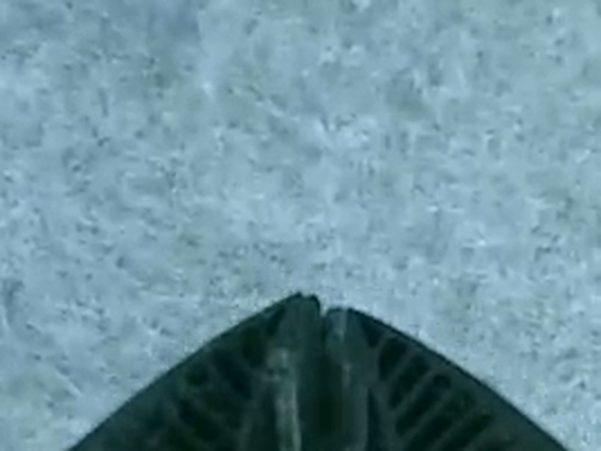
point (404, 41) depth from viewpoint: 16.0 cm
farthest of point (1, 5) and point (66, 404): point (66, 404)
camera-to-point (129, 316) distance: 18.3 cm
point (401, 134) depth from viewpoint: 16.5 cm
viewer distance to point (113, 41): 16.4 cm
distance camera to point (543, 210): 16.8 cm
